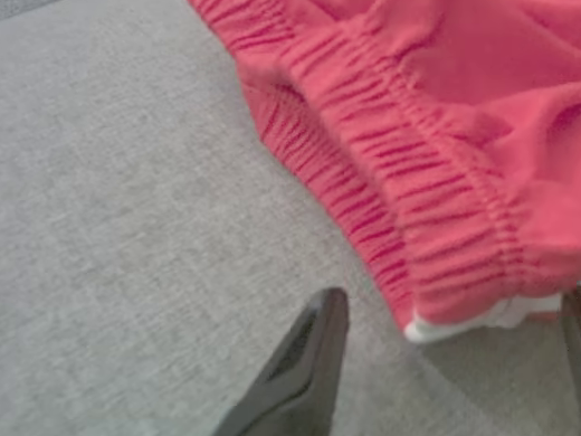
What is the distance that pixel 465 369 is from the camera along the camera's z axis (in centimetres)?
10.5

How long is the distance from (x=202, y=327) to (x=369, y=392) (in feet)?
0.134

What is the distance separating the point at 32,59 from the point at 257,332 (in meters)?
0.177

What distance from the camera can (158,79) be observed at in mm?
209

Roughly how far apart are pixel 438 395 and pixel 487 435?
0.012 meters

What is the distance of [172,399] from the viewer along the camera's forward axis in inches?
4.62

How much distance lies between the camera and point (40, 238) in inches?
6.35

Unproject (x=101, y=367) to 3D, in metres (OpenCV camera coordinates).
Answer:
(-0.039, 0.032, 0.127)

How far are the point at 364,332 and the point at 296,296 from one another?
0.019 m

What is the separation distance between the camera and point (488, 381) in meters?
0.102

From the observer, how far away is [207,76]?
0.667 feet

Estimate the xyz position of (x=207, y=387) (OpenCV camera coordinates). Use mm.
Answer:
(-16, 35, 118)

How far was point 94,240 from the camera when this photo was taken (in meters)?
0.155

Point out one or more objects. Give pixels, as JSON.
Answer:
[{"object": "shorts", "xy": [518, 58]}]

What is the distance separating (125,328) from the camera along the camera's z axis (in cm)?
13.3
